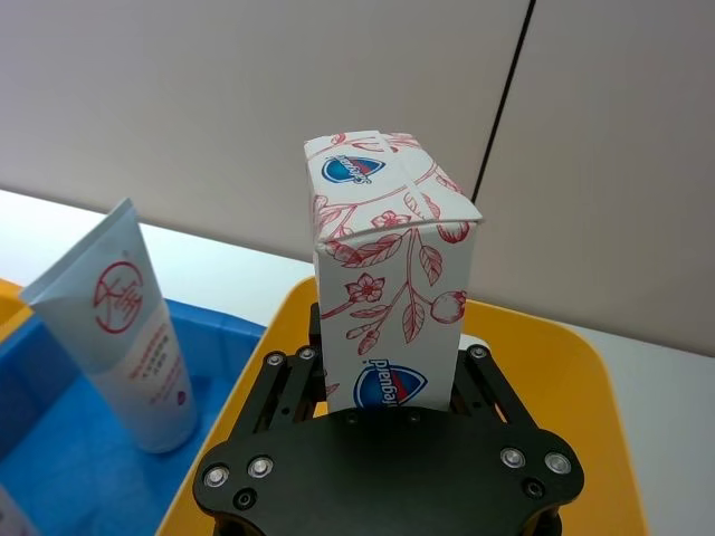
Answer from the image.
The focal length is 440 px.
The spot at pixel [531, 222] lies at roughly 39.5 cm from the camera.
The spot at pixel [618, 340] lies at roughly 41.4 cm from the camera.
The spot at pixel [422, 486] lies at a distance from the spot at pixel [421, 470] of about 0.4 cm.
